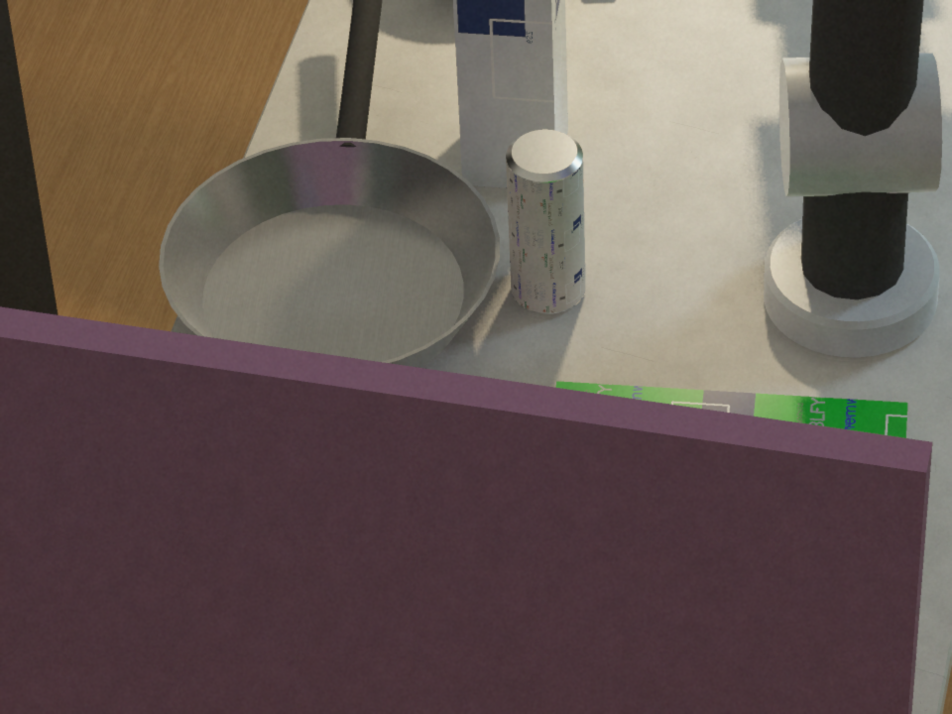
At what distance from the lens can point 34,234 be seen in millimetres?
3275

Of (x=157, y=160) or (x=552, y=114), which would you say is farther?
(x=157, y=160)

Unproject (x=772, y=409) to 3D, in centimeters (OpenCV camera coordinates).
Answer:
(20.1, 3.5, 249.9)

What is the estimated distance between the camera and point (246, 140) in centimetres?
400.9

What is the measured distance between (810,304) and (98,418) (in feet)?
2.74

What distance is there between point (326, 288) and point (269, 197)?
94 millimetres

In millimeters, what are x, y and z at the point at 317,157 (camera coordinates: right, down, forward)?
(-115, -145, 2671)

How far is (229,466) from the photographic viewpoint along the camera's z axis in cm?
183.0

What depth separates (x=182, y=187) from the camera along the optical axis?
395.8 cm

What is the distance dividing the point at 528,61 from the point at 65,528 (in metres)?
0.81

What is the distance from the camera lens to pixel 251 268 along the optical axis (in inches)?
103.81

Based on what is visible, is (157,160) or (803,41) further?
(157,160)

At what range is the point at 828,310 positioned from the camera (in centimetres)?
254.2

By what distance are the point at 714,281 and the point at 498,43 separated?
0.749 feet

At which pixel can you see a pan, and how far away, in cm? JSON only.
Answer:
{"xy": [334, 240], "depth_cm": 265.4}

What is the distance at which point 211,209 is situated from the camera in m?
2.64

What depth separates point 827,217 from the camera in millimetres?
2504

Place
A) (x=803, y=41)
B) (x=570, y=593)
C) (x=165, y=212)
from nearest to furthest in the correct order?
1. (x=570, y=593)
2. (x=803, y=41)
3. (x=165, y=212)
